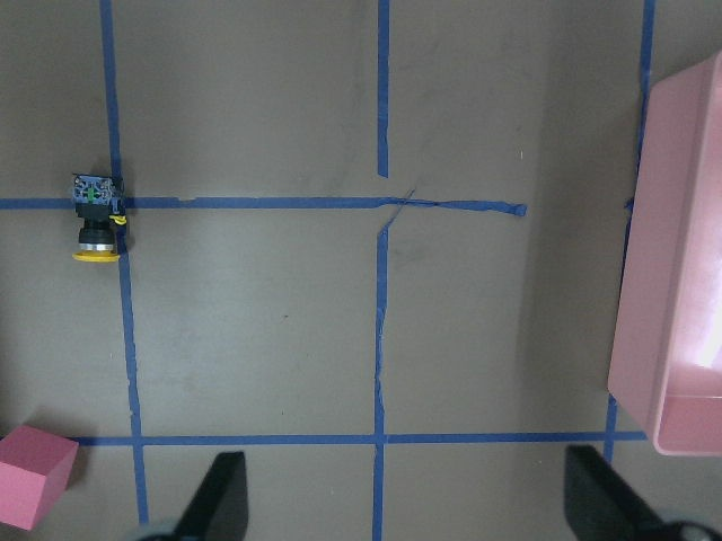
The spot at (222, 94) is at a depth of 46.6 centimetres.
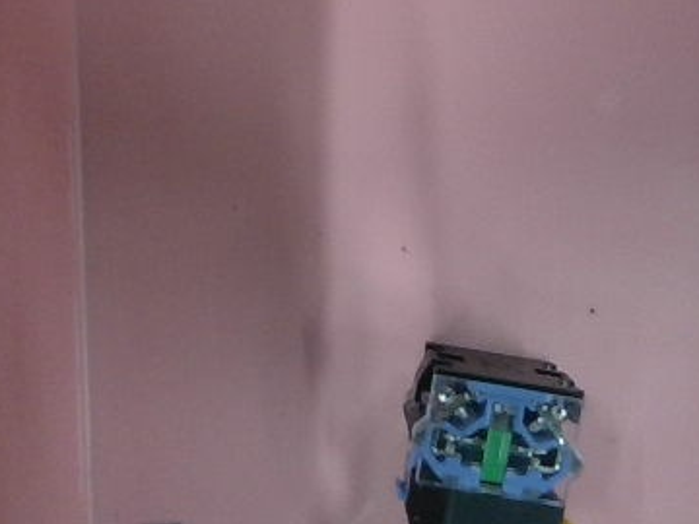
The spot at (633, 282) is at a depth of 21.4 centimetres.
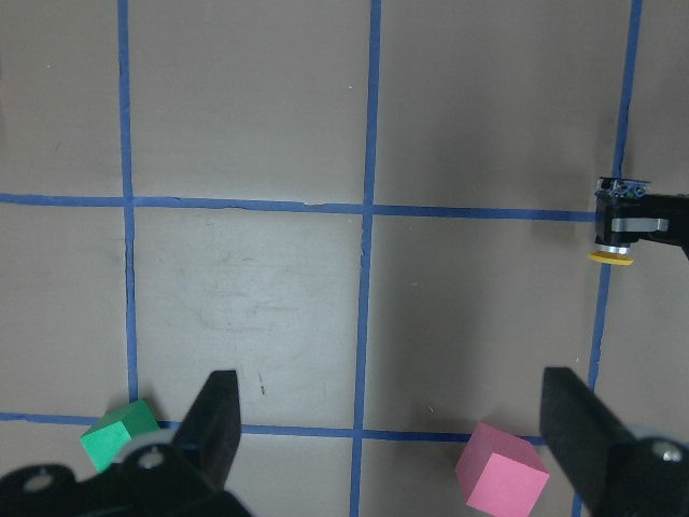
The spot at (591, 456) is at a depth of 11.3 centimetres.
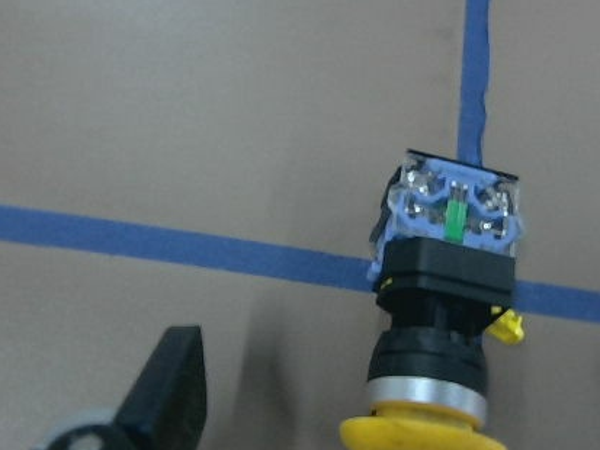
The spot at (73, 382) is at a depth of 18.2 centimetres.
